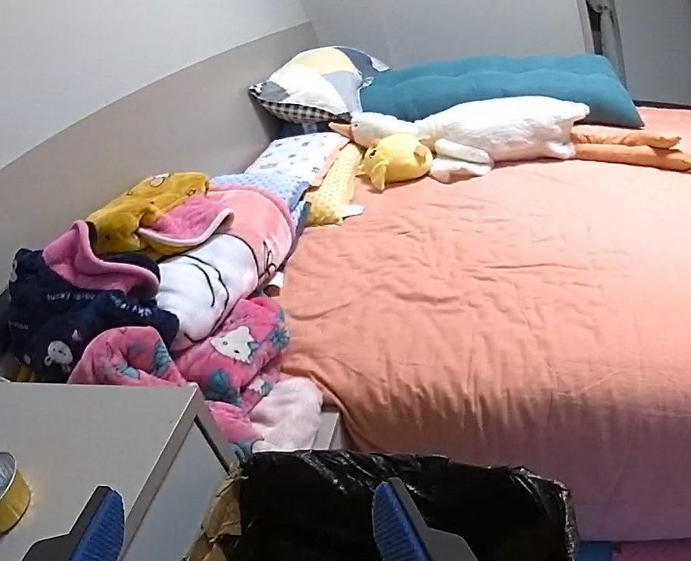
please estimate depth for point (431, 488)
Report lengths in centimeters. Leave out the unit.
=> 39
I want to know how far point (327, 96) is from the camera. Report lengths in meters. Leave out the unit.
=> 1.70
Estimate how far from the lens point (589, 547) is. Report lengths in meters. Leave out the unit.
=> 0.75
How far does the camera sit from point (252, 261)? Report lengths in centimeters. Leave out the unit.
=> 92
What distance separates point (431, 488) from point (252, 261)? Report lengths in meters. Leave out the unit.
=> 0.63
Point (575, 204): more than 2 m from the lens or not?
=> nope
